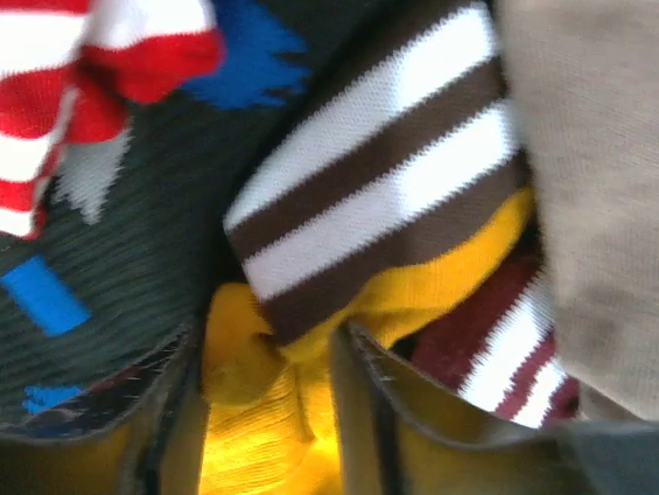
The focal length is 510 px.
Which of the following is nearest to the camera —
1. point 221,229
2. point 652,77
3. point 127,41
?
point 127,41

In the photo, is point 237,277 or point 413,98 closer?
point 413,98

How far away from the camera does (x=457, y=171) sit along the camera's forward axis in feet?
0.359

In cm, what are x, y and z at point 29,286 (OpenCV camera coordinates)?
(-8.2, 1.1, 13.0)

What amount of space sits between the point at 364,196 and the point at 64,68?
0.207 feet

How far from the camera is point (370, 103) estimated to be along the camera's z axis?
4.13 inches

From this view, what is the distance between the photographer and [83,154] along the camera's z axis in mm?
110

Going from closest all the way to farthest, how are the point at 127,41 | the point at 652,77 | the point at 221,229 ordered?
the point at 127,41 < the point at 652,77 < the point at 221,229

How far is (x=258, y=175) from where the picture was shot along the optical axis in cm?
11.2

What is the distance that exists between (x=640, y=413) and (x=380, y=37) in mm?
96

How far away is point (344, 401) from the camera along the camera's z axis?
0.118 meters

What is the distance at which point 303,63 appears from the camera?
96mm

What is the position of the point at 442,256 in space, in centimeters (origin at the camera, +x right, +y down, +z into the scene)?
(2.4, 0.2, 11.2)

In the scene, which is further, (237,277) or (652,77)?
(237,277)

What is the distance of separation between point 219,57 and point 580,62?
68 mm

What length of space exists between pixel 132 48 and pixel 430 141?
6.1cm

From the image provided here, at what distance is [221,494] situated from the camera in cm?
15.1

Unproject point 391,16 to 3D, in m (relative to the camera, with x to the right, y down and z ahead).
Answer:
(0.012, -0.045, 0.100)

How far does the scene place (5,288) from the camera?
13.2cm

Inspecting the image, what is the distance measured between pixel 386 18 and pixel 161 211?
0.064 m

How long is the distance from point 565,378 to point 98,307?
0.400ft

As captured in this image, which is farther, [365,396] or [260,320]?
[260,320]

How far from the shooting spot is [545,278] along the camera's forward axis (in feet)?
0.409
